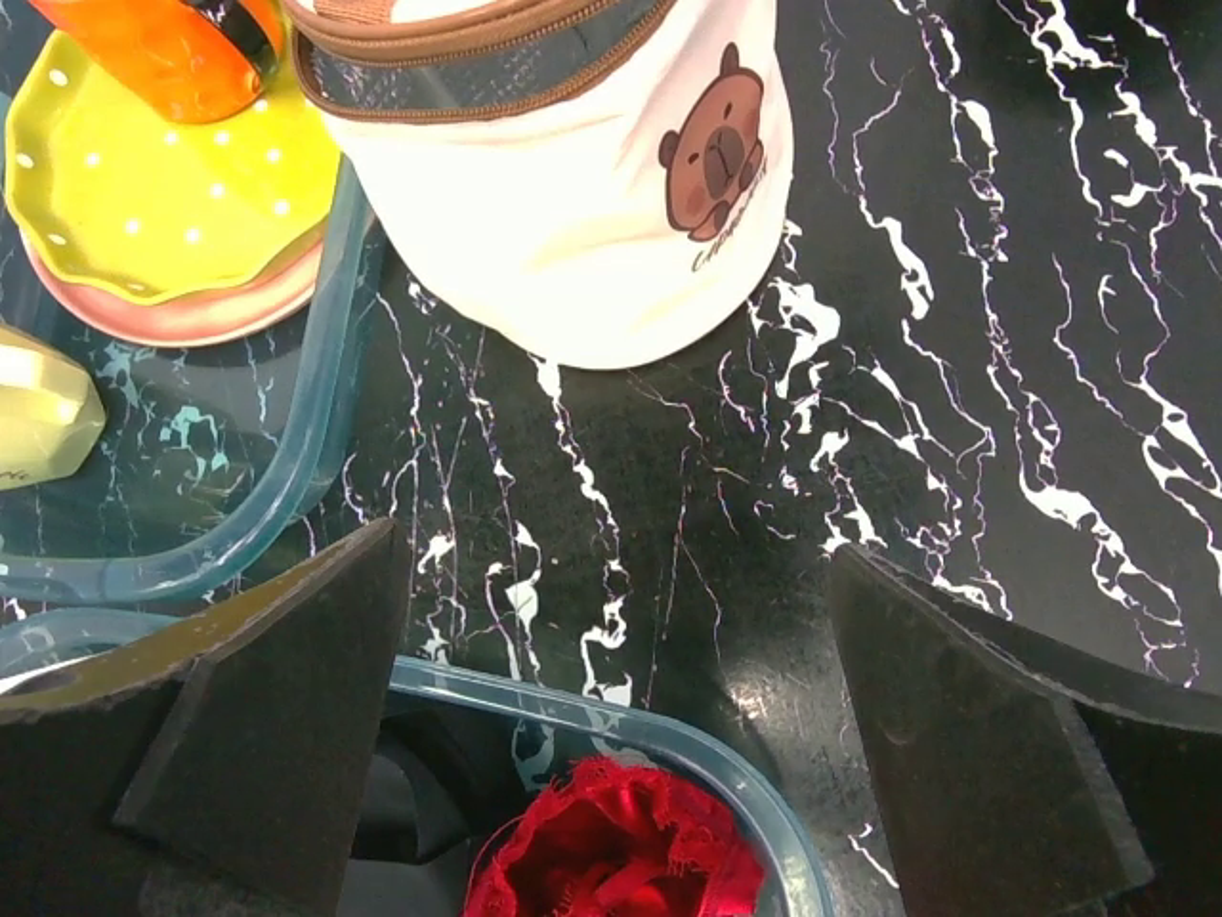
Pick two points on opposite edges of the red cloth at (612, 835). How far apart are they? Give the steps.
Physical size ≈ 8.8 cm
Edge pixels: (493, 835), (743, 835)
Size in pixels = 743 - 493 = 250 px
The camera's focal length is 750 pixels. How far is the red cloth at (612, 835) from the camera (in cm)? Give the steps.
Depth = focal length × physical size / size in pixels = 750 × 8.8 / 250 = 26.4 cm
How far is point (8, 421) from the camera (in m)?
0.310
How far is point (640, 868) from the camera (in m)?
0.262
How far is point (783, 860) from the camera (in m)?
0.247
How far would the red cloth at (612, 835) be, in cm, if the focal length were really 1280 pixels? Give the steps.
Depth = focal length × physical size / size in pixels = 1280 × 8.8 / 250 = 45.1 cm
